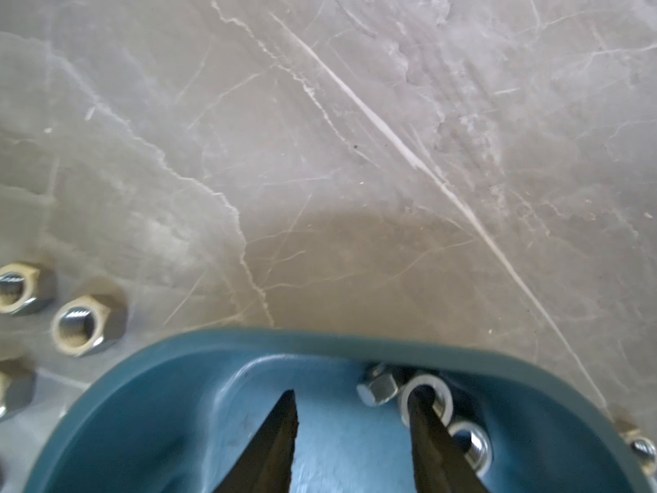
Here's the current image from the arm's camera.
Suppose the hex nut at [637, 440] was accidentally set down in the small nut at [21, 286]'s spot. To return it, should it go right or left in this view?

right

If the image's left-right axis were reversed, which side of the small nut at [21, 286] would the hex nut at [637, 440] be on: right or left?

left

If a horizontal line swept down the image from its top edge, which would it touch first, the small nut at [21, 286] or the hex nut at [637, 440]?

the small nut

